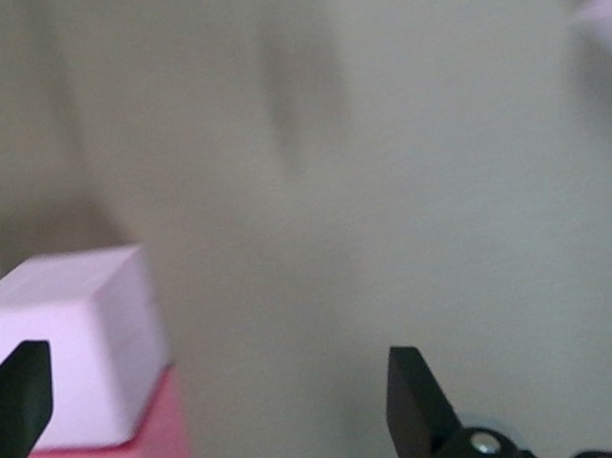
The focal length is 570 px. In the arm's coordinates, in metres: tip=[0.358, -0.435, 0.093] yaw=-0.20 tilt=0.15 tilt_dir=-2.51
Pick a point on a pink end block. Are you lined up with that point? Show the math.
Pink end block: pixel (62, 333)
Spot straight below the gripper: (256, 251)
Error right in the picture ≈ -0.068 m
Error up in the picture ≈ -0.013 m
Picture right, in the arm's axes = (cos(yaw), sin(yaw)) = (cos(-0.20), sin(-0.20)) = (0.980, -0.199)
Picture up, in the arm's axes = (-sin(yaw), cos(yaw)) = (0.199, 0.980)
Move = error right × picture right + error up × picture up = -0.068 × (0.980, -0.199) + (-0.013) × (0.199, 0.980) = (-0.069, 0.001) m
Target = tip + move = (0.358, -0.435) + (-0.069, 0.001) = (0.289, -0.434) m
Distance to move = √((-0.069)² + 0.001²) = 0.069 m
Lined up (within 0.02 m)? 0.069 ≥ 0.02, so no
